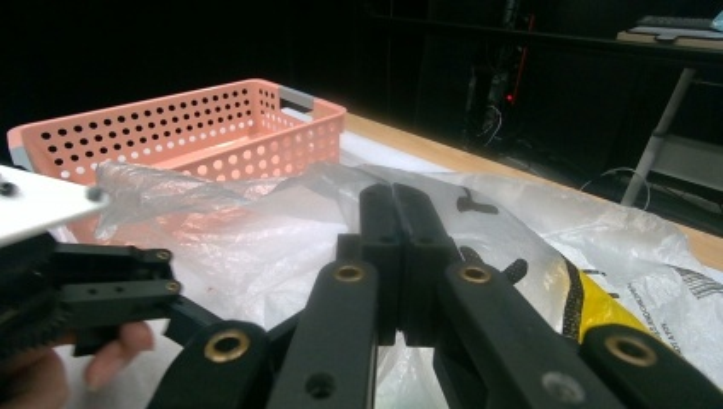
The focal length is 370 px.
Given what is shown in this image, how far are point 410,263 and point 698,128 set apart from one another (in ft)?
5.392

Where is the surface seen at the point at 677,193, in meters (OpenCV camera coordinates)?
(1.216, -0.042, 1.411)

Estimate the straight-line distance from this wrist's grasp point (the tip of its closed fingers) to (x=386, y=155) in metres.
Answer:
0.408

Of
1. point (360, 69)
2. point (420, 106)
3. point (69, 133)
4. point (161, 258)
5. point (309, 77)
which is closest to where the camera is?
point (161, 258)

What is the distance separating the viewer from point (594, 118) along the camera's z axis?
1.525 metres

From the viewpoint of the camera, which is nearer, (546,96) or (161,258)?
(161,258)

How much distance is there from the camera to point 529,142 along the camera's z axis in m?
1.881

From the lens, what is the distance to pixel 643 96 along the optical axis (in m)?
1.329

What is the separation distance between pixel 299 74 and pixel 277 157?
914 mm

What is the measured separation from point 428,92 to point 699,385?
1.736m

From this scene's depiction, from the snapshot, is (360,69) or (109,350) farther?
(360,69)

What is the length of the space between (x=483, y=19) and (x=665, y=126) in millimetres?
901

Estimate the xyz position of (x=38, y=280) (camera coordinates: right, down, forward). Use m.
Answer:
(-0.134, 0.032, 0.153)

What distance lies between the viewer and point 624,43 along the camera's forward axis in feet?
2.704

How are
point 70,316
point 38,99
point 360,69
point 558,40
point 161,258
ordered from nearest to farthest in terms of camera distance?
point 70,316 < point 161,258 < point 38,99 < point 558,40 < point 360,69

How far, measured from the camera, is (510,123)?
1.931 meters

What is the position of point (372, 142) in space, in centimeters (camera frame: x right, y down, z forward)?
(1.7, -9.2, 55.3)

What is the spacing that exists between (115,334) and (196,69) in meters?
0.914

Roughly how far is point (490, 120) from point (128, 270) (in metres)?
1.914

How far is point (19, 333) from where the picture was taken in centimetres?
14.5

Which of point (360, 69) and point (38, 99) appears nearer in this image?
point (38, 99)

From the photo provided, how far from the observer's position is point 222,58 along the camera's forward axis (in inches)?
38.61

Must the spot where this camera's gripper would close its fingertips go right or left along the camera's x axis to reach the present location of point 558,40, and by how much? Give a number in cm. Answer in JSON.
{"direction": "right", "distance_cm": 47.8}

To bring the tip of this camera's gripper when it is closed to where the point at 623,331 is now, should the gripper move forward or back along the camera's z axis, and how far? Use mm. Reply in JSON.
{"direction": "back", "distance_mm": 53}

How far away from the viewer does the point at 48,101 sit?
728 mm

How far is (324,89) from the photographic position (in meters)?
1.317

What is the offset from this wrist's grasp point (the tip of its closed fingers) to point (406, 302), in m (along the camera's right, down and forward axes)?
(0.001, 0.015, -0.030)
